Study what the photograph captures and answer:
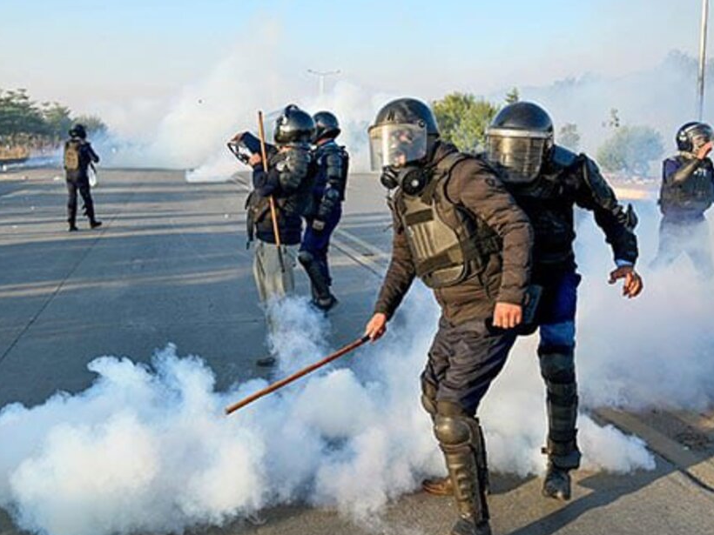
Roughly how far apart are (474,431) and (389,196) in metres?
1.08

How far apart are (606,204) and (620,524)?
1.42 metres

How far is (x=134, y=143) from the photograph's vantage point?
63.2m

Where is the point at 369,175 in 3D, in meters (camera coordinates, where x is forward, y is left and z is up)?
(35.37, -0.59, 4.37)

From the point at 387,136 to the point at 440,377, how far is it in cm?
105

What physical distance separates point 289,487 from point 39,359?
117 inches

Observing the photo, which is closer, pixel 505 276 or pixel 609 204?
pixel 505 276

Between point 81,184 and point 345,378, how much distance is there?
9.63 meters

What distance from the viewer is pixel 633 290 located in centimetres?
358

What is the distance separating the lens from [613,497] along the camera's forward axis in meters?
3.41

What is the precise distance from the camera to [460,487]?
3.01 m

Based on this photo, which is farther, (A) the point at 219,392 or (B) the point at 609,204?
(A) the point at 219,392

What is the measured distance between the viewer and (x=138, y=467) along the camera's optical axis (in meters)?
3.04

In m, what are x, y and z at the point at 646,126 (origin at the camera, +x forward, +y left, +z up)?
(29.65, -11.33, 5.53)

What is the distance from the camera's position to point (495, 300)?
3.04m

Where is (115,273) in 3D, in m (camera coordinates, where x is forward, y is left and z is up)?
(8.93, 2.91, -0.07)

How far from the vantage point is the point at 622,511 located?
3.28 meters

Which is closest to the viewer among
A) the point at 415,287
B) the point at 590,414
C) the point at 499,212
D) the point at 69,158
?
the point at 499,212

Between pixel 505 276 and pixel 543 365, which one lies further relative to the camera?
pixel 543 365

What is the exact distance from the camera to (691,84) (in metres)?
30.7

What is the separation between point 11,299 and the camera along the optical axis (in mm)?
7536

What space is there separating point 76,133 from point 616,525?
10.8 meters

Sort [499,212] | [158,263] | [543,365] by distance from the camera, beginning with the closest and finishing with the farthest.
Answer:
[499,212]
[543,365]
[158,263]
